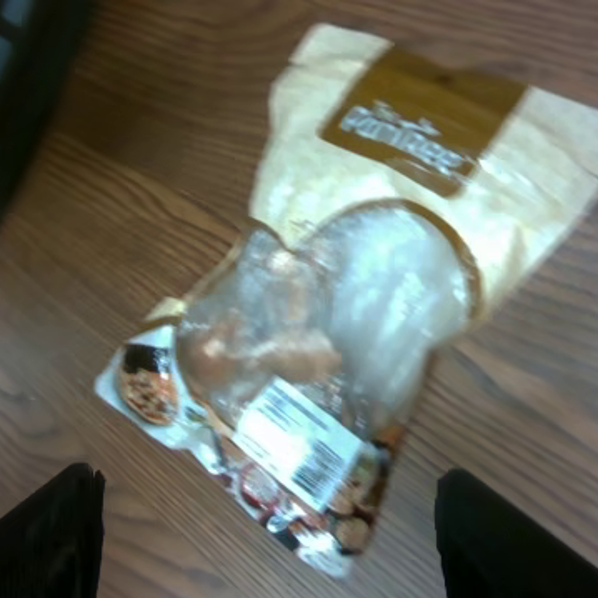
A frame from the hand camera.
Q1. The gripper tips — how far from the white barcode label, in metres? Roughly is fine. Number only.
A1. 0.14

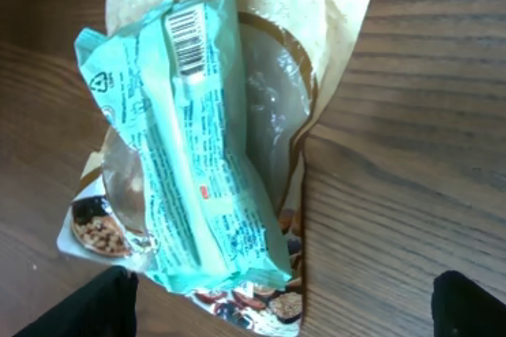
Q2. The gripper tips — how far from the teal packet, in metres? Roughly is fine. Number only.
A2. 0.11

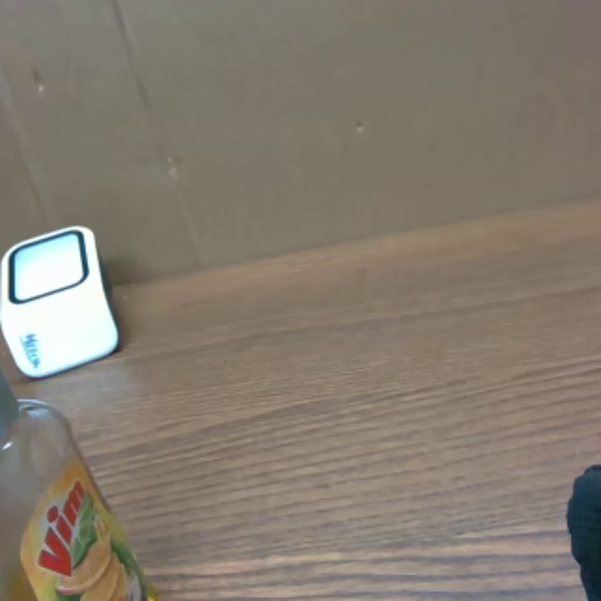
Q3. The gripper tips — how far from the bottle, in metres? Roughly is fine. Number only.
A3. 0.17

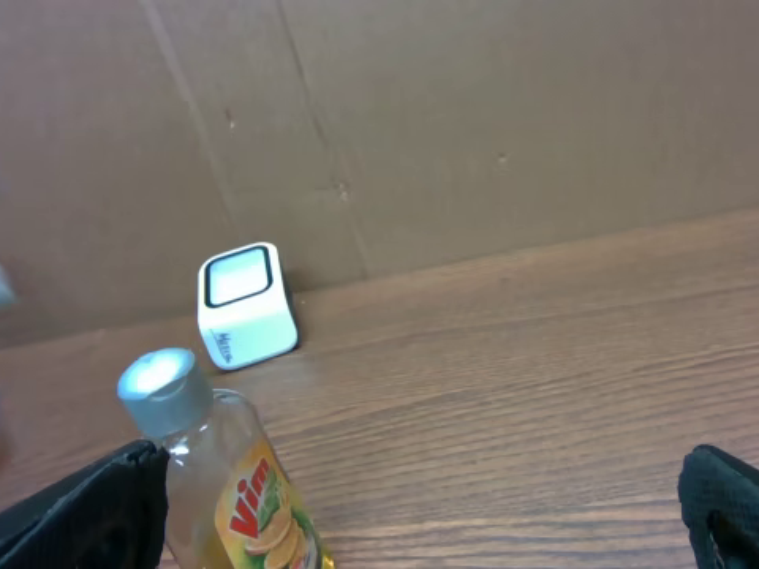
Q4. The gripper tips — how far from the bottle at (239, 522), in metres? Roughly is fine. Number only.
A4. 0.17

